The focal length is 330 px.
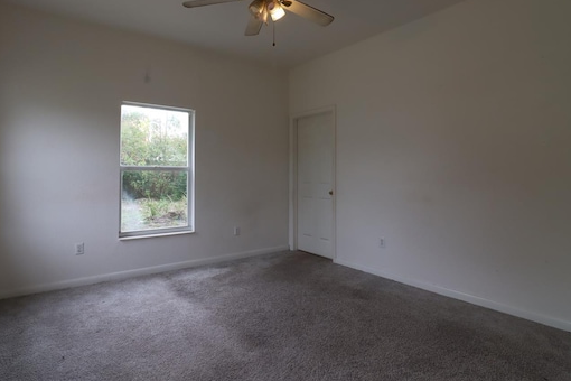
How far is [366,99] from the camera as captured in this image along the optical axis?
3.93m

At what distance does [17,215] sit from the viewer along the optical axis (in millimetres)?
2878

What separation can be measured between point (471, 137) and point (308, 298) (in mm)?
2084

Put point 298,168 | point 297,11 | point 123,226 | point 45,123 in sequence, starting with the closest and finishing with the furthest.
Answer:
point 297,11, point 45,123, point 123,226, point 298,168

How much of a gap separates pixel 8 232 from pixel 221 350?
2305 mm

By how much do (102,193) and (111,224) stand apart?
1.14ft

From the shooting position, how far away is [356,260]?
4139 mm

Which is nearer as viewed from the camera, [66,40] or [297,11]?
[297,11]

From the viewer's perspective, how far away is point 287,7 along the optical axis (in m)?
2.41

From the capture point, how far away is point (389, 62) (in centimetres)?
368

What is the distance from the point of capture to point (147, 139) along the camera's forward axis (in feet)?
12.1

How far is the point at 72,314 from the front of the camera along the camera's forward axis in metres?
2.60

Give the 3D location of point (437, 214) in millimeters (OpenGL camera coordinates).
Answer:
(1469, -226, -3386)

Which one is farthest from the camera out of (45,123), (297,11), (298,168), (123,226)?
(298,168)

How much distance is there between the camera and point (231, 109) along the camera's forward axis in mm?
4295

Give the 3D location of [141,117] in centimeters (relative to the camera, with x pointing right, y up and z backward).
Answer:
(-166, 85, -362)

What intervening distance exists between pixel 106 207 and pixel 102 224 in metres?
0.18

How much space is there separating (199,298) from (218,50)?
294 centimetres

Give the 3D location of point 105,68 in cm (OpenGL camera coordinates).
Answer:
(-191, 129, -329)

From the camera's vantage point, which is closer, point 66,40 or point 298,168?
point 66,40

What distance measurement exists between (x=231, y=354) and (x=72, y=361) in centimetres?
97

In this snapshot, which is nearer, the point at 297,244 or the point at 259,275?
the point at 259,275

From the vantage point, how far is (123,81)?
11.2ft
